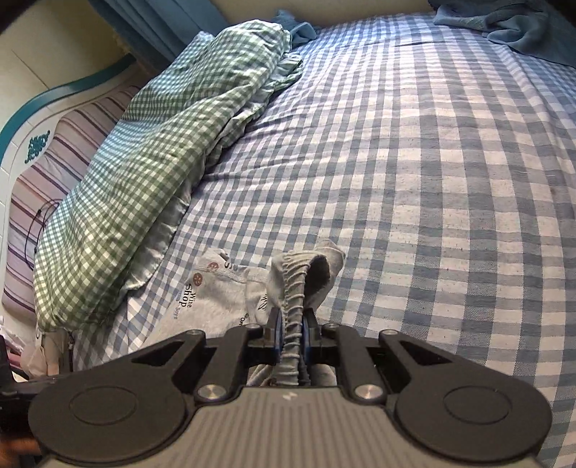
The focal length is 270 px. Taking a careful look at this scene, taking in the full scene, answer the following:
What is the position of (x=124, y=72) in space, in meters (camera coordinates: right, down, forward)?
(-0.846, -0.905, 0.928)

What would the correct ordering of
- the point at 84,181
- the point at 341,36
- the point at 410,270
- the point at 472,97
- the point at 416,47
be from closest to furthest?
1. the point at 410,270
2. the point at 472,97
3. the point at 416,47
4. the point at 84,181
5. the point at 341,36

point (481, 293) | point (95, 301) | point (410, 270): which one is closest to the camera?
point (481, 293)

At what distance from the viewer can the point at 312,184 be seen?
383 millimetres

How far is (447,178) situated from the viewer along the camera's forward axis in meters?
0.284

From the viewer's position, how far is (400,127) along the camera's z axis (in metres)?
0.357

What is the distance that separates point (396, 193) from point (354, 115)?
20.2 cm

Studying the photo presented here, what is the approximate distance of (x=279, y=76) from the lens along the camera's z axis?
59.6 centimetres

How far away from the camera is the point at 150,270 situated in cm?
45.7

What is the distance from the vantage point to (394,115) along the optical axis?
378 mm

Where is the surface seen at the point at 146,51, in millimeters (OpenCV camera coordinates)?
(-683, -940, 855)

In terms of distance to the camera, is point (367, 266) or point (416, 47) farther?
point (416, 47)

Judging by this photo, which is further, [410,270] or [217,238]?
[217,238]

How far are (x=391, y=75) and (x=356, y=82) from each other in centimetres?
7.8

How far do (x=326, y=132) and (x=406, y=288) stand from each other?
304 millimetres

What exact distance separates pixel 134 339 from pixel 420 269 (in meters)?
0.440

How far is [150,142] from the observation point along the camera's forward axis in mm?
492

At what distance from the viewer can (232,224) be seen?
16.48 inches

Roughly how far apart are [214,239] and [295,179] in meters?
0.161

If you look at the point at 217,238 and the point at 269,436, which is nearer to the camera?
the point at 269,436

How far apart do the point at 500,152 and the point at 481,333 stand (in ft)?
0.802

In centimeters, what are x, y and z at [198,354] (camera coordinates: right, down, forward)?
(-3.1, 3.5, 8.0)

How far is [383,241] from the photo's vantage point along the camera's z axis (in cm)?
28.8
